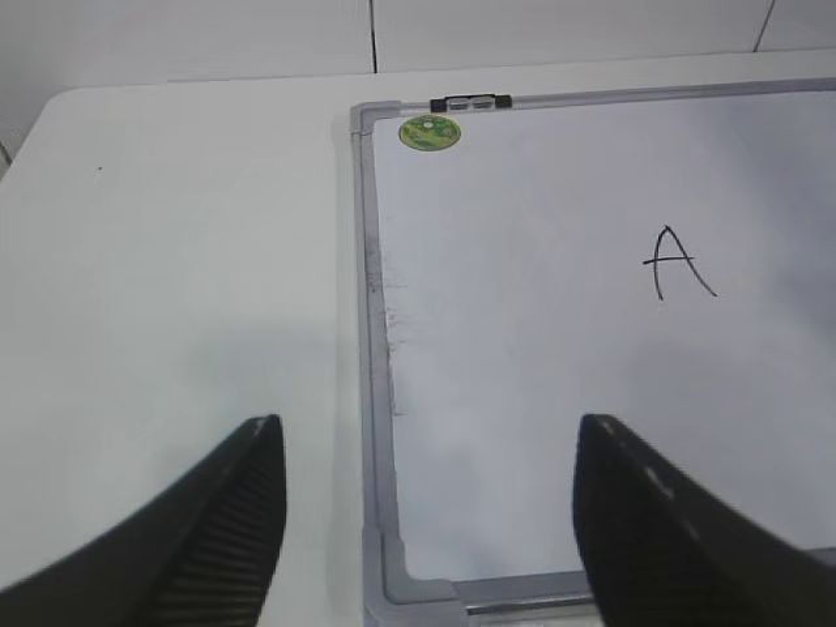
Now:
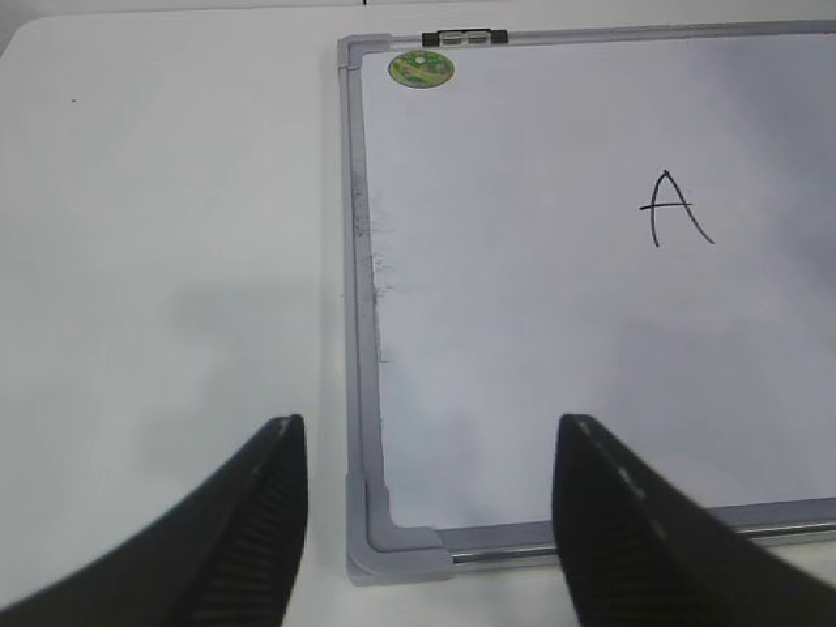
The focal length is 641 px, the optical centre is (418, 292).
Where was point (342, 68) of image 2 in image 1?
[355, 134]
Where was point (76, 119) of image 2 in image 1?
[105, 186]
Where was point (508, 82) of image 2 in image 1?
[513, 144]
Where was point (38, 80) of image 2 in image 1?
[69, 149]
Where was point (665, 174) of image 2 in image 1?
[667, 229]
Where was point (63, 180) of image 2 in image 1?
[92, 244]
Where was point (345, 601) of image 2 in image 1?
out of view
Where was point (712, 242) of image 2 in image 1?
[715, 294]
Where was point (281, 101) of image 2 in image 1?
[298, 165]
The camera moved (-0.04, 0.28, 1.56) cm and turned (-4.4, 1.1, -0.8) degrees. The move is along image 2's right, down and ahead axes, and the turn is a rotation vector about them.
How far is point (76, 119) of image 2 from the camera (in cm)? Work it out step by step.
Match in image 1: (105, 186)
Lens distortion: small
Corrected for the turn = (105, 186) rotated by (4.4, -1.1, 0.8) degrees = (86, 129)
Parallax in x = 86 − 76 = 10 px
Pixels from centre = 86 − 418 = -332 px
Depth = (focal length × move right − pixels from centre × move ahead) ÷ parallax = (641 × (-0.04) − (-332) × 1.56) ÷ 10 = (-25.64 − (-517.92)) ÷ 10 = 492.28 ÷ 10 = 49.2 cm
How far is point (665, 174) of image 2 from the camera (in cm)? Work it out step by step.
Match in image 1: (667, 229)
Lens distortion: small
Corrected for the turn = (667, 229) rotated by (4.4, -1.1, 0.8) degrees = (657, 183)
Parallax in y = 183 − 174 = 9 px, too small to triangulate
Estimated depth ≈ 45.2 cm
